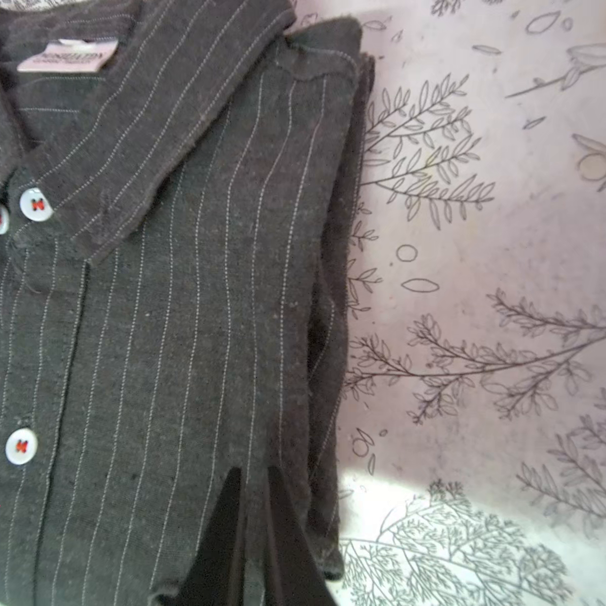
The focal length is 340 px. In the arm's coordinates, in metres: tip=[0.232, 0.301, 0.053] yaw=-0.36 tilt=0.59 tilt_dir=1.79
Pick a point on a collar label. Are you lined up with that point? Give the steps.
Collar label: pixel (69, 55)
Where the gripper would land: (266, 466)
Offset right in the picture ≈ -0.076 m
Offset up in the picture ≈ 0.136 m
Picture right, in the arm's axes = (cos(yaw), sin(yaw)) = (cos(-0.36), sin(-0.36)) = (0.936, -0.352)
Picture up, in the arm's axes = (-sin(yaw), cos(yaw)) = (0.352, 0.936)
Move = offset right × picture right + offset up × picture up = -0.076 × (0.936, -0.352) + 0.136 × (0.352, 0.936) = (-0.023, 0.154) m
Goal = tip + move = (0.232, 0.301) + (-0.023, 0.154) = (0.209, 0.455) m
Length of the move = √((-0.023)² + 0.154²) = 0.156 m
Lined up (within 0.02 m)? 0.156 ≥ 0.02, so no
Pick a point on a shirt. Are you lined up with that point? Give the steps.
Shirt: pixel (136, 329)
Where the gripper would land: (266, 466)
Offset right in the picture ≈ -0.050 m
Offset up in the picture ≈ 0.040 m
Picture right, in the arm's axes = (cos(yaw), sin(yaw)) = (cos(-0.36), sin(-0.36)) = (0.936, -0.352)
Picture up, in the arm's axes = (-sin(yaw), cos(yaw)) = (0.352, 0.936)
Move = offset right × picture right + offset up × picture up = -0.050 × (0.936, -0.352) + 0.040 × (0.352, 0.936) = (-0.033, 0.055) m
Goal = tip + move = (0.232, 0.301) + (-0.033, 0.055) = (0.199, 0.356) m
Length of the move = √((-0.033)² + 0.055²) = 0.064 m
Lined up (within 0.02 m)? 0.064 ≥ 0.02, so no
